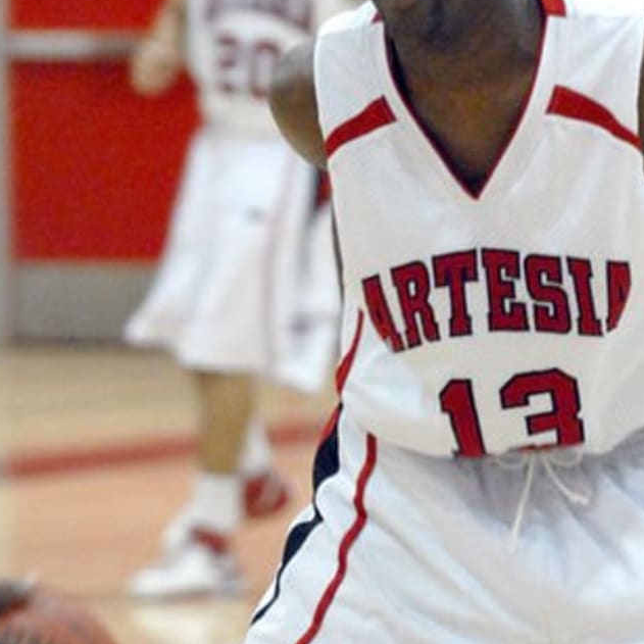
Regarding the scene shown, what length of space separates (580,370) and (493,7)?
1.44 ft

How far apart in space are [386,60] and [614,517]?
61 centimetres

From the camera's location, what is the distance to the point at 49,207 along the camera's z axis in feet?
102

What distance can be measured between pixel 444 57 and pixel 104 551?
1079 cm

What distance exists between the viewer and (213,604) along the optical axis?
17.2 metres

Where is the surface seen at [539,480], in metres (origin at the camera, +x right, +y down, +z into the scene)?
(0.26, 0.19, 8.30)

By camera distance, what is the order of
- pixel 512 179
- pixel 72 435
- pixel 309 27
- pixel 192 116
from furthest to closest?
pixel 192 116
pixel 72 435
pixel 309 27
pixel 512 179

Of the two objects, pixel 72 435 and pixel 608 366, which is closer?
pixel 608 366

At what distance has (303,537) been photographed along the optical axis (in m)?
8.53

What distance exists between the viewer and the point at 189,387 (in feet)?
91.4

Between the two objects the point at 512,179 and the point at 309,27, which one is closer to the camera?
the point at 512,179

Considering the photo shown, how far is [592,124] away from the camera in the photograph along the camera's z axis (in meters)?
8.14

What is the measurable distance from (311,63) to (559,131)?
51 cm

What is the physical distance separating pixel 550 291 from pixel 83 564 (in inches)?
403

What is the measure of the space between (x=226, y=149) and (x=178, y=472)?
4.31 m

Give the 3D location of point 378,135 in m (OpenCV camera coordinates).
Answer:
(0.07, -0.22, 8.29)

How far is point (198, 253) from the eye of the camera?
18162 millimetres

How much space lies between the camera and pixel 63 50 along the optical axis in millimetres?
30724

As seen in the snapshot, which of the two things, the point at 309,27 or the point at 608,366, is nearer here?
the point at 608,366

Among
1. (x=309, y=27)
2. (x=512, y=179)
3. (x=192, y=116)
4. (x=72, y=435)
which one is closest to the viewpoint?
(x=512, y=179)

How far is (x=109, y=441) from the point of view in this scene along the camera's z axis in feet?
78.9

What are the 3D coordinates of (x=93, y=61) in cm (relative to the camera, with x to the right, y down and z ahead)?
(-100, -114, 3060)

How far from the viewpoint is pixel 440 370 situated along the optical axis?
27.1 feet
